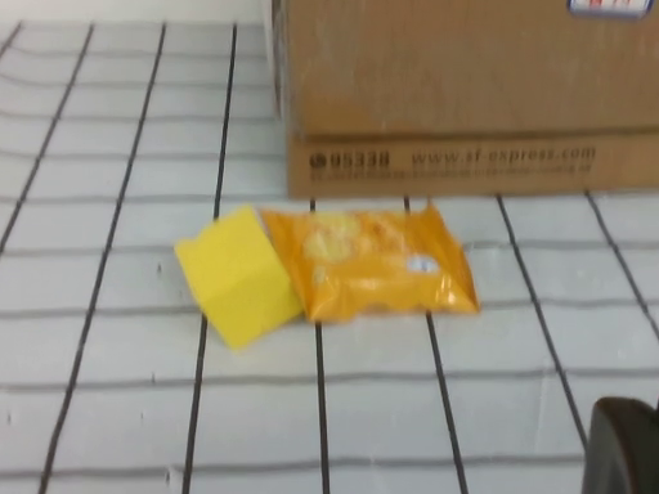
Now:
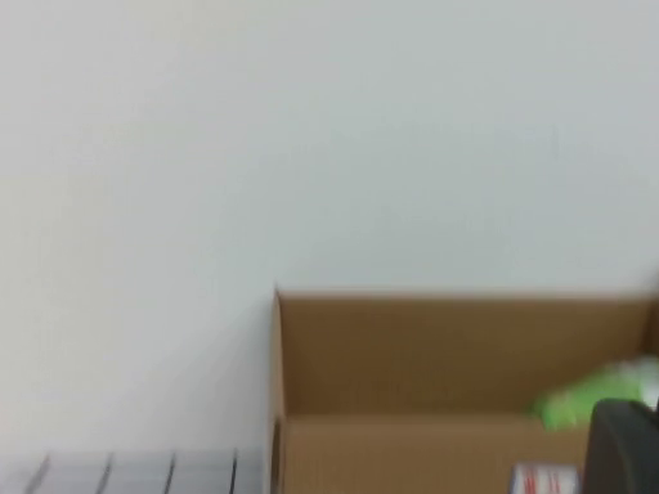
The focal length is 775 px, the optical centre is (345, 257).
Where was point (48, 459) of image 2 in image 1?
[20, 26]
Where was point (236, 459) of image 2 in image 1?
[236, 26]
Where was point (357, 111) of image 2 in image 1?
out of view
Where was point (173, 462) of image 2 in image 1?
[164, 25]
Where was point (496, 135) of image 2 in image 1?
out of view
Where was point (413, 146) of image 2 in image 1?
out of view
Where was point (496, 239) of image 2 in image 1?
out of view
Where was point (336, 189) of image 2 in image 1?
out of view
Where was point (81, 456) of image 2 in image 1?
[58, 22]
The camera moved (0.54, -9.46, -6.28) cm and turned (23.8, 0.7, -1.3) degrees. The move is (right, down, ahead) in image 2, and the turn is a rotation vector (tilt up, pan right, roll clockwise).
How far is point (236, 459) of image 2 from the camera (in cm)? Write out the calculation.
Same point in image 1: (236, 26)
Lens distortion: small
Without the rotation = (236, 26) rotated by (-23.8, -0.7, 1.3) degrees = (232, 352)
Disparity in y = 352 − 459 = -107 px
Pixels from centre = 352 − 257 = 95 px
Depth = (focal length × move down − pixels from centre × move ahead) / disparity = (775 × (-9.46) − 95 × (-6.28)) / (-107) = (-7331.5 − (-596.6)) / (-107) = -6734.9 / (-107) = 62.9 cm
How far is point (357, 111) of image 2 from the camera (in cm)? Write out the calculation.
Same point in image 1: out of view, so can't triangulate
Estimated depth ≈ 56.8 cm
